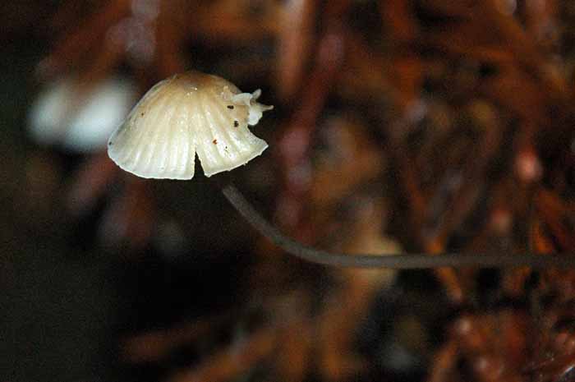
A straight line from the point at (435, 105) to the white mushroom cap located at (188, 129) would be 3.3 cm long.
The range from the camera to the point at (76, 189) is 11.4 cm.
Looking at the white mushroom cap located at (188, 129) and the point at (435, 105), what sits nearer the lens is the white mushroom cap located at (188, 129).
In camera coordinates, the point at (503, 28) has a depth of 9.7 cm.
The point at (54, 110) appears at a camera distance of 11.7 cm.
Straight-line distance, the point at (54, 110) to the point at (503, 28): 5.2 cm.
